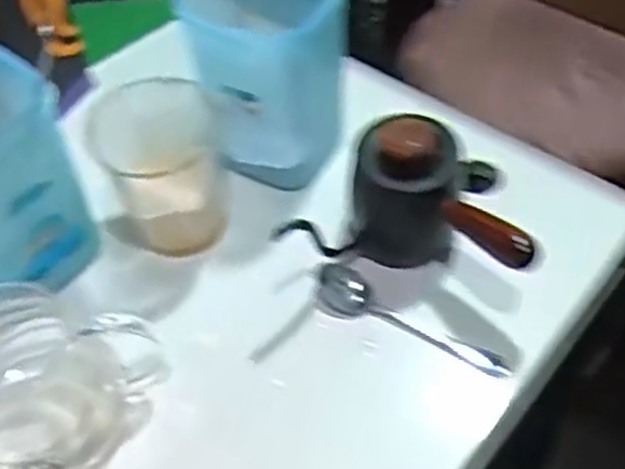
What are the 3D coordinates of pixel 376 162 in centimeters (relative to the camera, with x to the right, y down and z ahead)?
(4.1, -4.7, 52.6)

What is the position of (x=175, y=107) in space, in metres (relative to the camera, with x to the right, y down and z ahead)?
(-0.095, -0.088, 0.561)

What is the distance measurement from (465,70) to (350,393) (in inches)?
21.05

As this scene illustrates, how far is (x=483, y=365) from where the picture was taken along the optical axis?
0.519 meters

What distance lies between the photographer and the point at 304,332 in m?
0.552

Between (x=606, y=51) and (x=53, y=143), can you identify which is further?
(x=606, y=51)

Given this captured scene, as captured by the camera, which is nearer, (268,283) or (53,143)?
(53,143)

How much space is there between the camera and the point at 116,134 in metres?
0.549

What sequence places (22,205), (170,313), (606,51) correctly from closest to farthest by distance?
(22,205) → (170,313) → (606,51)

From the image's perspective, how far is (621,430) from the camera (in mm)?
1325

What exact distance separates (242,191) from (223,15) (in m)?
0.131

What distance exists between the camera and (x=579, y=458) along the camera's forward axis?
1.342 metres

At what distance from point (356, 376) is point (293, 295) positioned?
0.230ft

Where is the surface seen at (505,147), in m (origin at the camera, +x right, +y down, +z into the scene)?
(0.152, -0.068, 0.636)

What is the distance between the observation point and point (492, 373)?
515 millimetres

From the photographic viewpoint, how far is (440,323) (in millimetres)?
541

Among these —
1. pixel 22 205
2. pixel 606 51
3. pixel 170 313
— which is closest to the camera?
pixel 22 205

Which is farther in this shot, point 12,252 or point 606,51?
point 606,51

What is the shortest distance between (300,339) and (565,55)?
1.827ft

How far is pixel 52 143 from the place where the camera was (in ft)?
1.694

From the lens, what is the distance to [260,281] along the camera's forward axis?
0.579 m

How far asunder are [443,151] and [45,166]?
0.256 m
